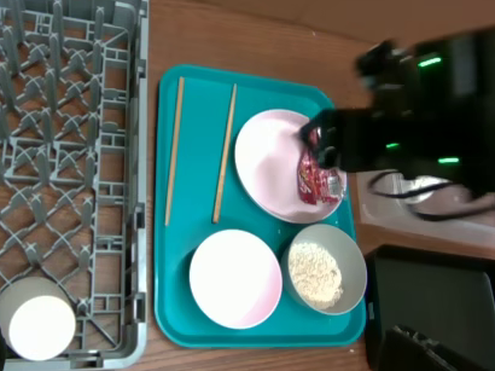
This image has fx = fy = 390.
**Question:** Could you work out how far sideways the hand must move to line up with the small white cup at (39, 324)?
**Answer:** The left/right displacement of the small white cup at (39, 324) relative to the tool tip is 135 millimetres to the left.

**Question:** What's the along-axis gap between the gripper tips and the small white cup at (39, 324)?
**Answer:** Along where the gripper points, the separation between its tips and the small white cup at (39, 324) is 189 millimetres.

